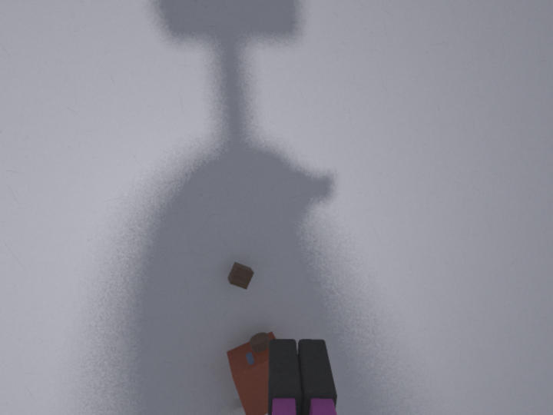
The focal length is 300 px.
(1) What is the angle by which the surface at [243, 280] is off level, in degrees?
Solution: approximately 0 deg
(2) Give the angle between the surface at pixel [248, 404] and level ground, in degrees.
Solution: approximately 0 deg
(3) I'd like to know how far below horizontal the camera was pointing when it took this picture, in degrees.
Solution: approximately 72 deg
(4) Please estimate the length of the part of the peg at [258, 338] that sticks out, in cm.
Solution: approximately 1 cm
